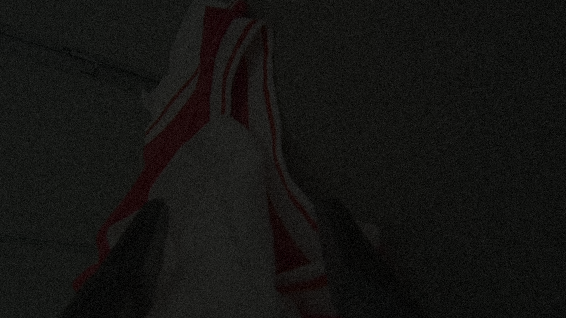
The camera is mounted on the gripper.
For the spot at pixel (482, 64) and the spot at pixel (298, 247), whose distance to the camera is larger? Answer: spot at pixel (298, 247)
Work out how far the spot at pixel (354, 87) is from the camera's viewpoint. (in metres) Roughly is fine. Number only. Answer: 0.14
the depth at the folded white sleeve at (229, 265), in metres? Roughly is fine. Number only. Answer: 0.13
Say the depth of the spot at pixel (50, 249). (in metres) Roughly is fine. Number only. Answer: 1.11
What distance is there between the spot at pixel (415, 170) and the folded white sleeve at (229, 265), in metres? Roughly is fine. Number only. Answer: 0.07
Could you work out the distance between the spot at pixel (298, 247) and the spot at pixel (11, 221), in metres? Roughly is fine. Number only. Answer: 1.14
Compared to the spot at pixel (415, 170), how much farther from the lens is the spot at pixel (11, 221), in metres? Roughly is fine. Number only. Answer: 0.85
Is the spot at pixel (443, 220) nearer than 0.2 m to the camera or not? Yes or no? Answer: Yes
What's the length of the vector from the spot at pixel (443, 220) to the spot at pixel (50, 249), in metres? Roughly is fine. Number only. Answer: 1.31
